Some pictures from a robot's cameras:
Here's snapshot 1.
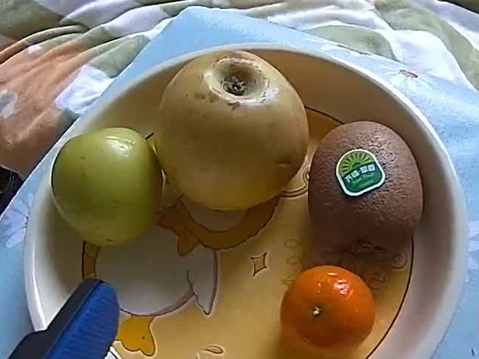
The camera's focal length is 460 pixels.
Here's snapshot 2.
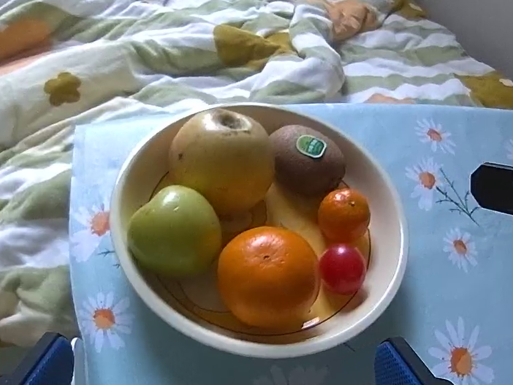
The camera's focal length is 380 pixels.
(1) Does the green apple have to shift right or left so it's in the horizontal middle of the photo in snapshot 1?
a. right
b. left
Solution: a. right
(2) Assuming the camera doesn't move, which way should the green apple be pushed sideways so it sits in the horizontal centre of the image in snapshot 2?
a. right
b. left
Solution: a. right
